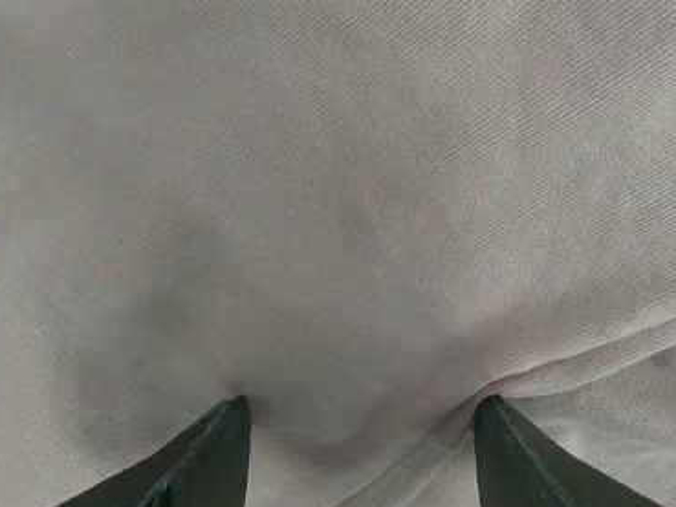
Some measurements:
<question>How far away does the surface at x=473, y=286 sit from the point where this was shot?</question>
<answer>roughly 5.1 in</answer>
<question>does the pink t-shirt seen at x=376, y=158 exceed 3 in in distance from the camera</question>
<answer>yes</answer>
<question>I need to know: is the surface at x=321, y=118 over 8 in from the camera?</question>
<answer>no</answer>
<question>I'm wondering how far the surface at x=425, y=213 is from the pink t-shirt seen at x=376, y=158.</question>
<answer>roughly 0.5 in</answer>
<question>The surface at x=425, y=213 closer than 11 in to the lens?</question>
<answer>yes</answer>
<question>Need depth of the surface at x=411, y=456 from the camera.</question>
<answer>roughly 5.9 in</answer>
